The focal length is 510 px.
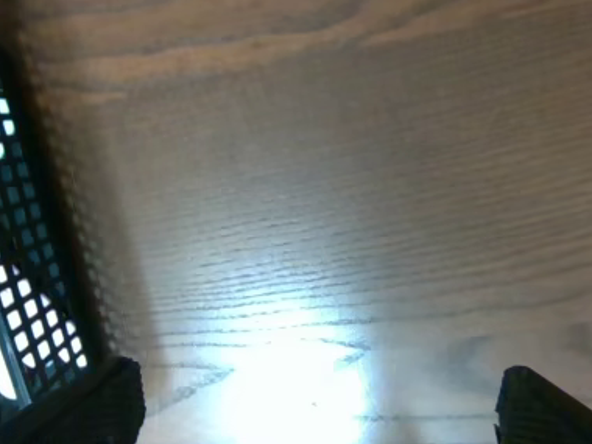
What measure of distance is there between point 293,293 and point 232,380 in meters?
0.075

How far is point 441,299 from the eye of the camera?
302 millimetres

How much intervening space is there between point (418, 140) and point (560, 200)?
87 millimetres

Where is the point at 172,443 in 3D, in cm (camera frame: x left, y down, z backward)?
(8.5, 15.3, -35.3)

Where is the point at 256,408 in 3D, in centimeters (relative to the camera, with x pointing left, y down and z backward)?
(2.6, 12.4, -33.7)

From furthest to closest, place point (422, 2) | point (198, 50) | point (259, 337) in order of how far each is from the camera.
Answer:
point (259, 337), point (198, 50), point (422, 2)

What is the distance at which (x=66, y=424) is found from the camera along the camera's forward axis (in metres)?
0.072

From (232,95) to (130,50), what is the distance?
0.215ft

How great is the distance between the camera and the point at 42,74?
305 millimetres

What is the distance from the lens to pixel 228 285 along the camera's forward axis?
31.9 cm

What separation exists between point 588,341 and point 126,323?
0.945ft

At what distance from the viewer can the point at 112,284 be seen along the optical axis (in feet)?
1.084

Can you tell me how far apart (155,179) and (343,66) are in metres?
0.131

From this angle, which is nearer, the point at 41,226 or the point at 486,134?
the point at 486,134

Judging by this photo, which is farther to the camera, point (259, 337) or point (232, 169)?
point (259, 337)

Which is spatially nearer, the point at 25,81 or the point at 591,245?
the point at 591,245

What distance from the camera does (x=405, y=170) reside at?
11.33 inches

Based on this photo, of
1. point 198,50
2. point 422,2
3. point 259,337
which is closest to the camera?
point 422,2

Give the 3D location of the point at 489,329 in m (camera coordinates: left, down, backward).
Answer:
(-0.118, 0.065, -0.302)

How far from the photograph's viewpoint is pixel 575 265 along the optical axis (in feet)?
0.938

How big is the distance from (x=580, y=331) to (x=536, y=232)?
0.221 ft

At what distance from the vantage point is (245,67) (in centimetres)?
28.7

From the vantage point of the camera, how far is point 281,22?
27.9 centimetres
